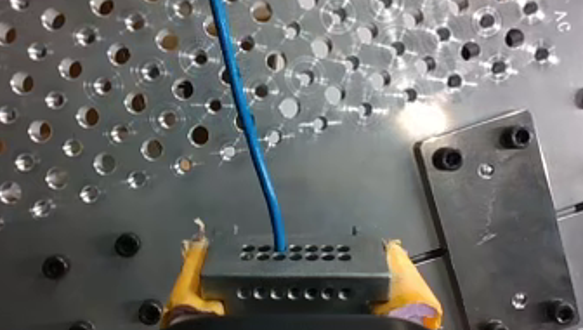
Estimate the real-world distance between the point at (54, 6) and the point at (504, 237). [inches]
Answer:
8.3
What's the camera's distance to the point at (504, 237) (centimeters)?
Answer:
22.8
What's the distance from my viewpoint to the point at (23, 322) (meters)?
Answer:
0.216
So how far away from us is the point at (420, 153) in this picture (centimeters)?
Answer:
22.3
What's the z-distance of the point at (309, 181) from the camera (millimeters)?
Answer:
224
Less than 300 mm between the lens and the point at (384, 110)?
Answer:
yes
